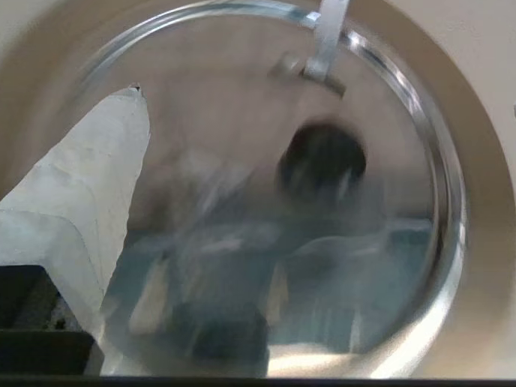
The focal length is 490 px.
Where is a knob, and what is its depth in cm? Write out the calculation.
Position in the image: (322, 160)
Edges: (302, 201), (344, 127)
Size in the image = √((344 − 302)² + (201 − 127)²) = 85 px
Actual size ≈ 5.3 cm
Distance from the camera = focal length × actual size ÷ size in the image = 490 × 5.3 ÷ 85 = 30.6 cm
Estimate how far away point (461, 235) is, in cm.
28.5
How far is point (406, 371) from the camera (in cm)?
24.6
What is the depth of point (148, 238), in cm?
25.0
